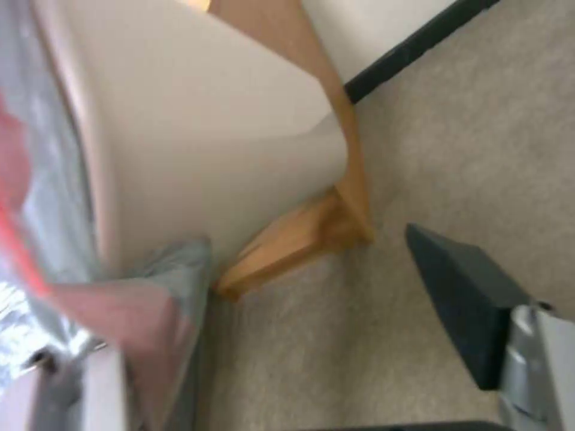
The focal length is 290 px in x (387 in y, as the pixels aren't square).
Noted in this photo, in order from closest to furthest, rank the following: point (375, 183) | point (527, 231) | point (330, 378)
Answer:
point (527, 231), point (330, 378), point (375, 183)

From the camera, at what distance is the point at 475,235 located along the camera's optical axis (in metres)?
0.464

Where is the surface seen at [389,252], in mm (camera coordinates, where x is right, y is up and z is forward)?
(183, -51, 537)

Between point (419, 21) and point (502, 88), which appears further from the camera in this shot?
point (419, 21)

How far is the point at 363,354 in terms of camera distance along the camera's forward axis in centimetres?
49.6

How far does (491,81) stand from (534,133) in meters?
0.121

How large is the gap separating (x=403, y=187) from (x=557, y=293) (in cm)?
25.9

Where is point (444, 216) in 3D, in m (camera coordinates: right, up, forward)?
(0.268, -0.001, 0.503)

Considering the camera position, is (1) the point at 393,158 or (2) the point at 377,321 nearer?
(2) the point at 377,321

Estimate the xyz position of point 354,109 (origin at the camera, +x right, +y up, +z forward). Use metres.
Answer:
(0.166, 0.204, 0.742)

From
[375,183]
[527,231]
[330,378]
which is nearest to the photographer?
[527,231]

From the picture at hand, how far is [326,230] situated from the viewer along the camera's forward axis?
564mm

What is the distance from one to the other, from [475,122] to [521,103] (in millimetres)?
70

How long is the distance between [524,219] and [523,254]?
0.139 feet

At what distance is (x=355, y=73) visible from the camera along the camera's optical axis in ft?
2.301

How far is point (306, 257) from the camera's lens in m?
0.619

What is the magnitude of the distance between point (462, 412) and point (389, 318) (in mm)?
139

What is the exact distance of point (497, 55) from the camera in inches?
22.00

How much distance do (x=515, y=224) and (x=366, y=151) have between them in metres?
0.307

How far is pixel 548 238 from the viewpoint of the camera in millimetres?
405

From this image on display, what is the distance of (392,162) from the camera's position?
2.017 ft

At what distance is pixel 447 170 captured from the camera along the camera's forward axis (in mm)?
534
